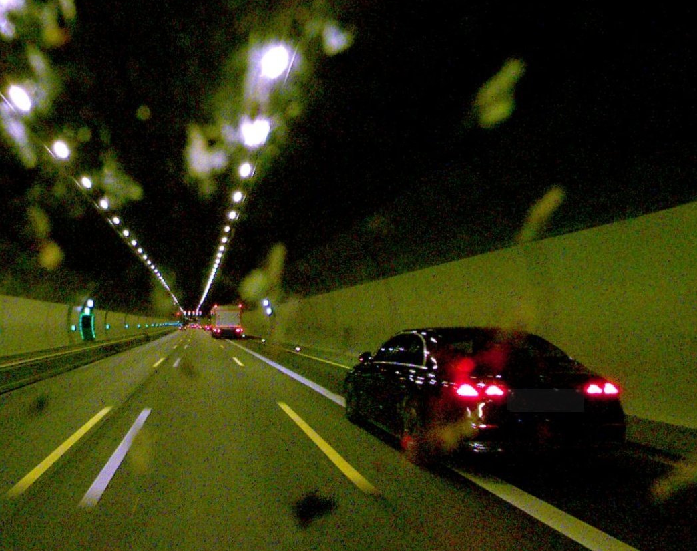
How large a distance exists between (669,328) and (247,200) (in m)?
20.9

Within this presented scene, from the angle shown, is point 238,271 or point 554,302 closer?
point 554,302

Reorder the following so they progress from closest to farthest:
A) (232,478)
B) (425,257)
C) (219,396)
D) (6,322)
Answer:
(232,478) < (219,396) < (425,257) < (6,322)

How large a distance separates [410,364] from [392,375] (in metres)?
0.41

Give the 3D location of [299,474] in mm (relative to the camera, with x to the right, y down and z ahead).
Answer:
(-514, 1983, 6513)

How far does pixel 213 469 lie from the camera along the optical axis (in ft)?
21.3

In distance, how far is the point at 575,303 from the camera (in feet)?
42.5

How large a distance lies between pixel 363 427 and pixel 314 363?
1631cm

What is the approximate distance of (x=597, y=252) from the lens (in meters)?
12.1

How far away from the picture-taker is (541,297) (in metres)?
14.1

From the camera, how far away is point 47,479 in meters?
5.64

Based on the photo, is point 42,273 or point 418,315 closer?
point 418,315

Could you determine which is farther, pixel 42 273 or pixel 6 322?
pixel 42 273

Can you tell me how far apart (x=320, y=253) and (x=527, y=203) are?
17287 mm

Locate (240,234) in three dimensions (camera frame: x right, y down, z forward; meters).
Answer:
(-6.81, -2.53, 39.83)

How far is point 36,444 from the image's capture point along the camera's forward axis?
7251mm

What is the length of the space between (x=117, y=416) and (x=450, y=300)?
35.6ft

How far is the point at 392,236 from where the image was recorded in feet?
68.3

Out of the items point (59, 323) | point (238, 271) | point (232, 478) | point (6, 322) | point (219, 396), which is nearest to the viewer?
point (232, 478)

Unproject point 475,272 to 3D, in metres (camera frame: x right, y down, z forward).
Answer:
(2.84, -0.04, 16.77)

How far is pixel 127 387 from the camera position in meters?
14.7

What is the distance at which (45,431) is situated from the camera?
8218 millimetres

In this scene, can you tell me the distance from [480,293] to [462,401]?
10.8 m
